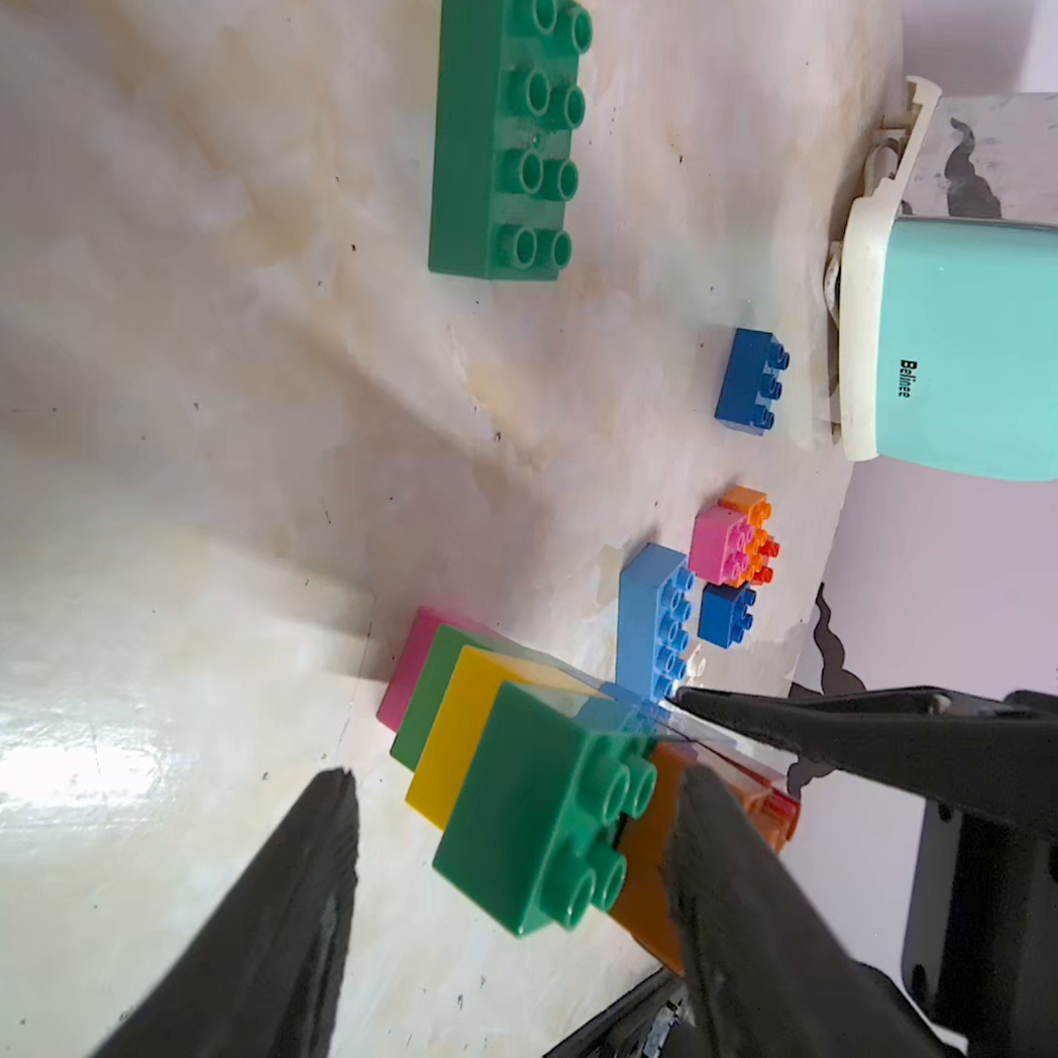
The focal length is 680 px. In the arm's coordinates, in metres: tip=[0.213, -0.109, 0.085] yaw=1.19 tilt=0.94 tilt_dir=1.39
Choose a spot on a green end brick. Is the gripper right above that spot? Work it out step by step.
Green end brick: pixel (543, 813)
Spot straight below the gripper: (214, 626)
Gap right in the picture ≈ 0.013 m
Gap up in the picture ≈ -0.012 m
Picture right, in the arm's axes = (cos(yaw), sin(yaw)) = (cos(1.19), sin(1.19)) = (0.372, 0.928)
Picture up, in the arm's axes = (-sin(yaw), cos(yaw)) = (-0.928, 0.372)
Move = gap right × picture right + gap up × picture up = 0.013 × (0.372, 0.928) + (-0.012) × (-0.928, 0.372) = (0.016, 0.008) m
Goal = tip + move = (0.213, -0.109) + (0.016, 0.008) = (0.229, -0.101) m
Length of the move = √(0.016² + 0.008²) = 0.018 m
Lined up (within 0.02 m)? 0.018 < 0.02, so yes
